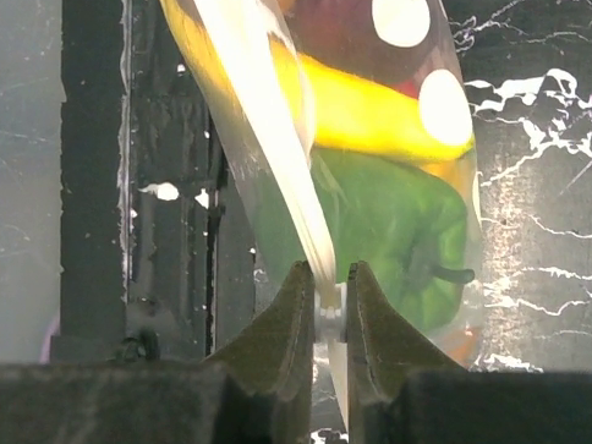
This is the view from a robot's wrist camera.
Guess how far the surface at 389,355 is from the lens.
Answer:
Around 82 mm.
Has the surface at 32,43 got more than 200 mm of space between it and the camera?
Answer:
Yes.
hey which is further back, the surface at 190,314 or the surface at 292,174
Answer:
The surface at 190,314 is further.
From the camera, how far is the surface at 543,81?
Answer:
331 mm, roughly.
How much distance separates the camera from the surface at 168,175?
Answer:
It's about 400 mm away.
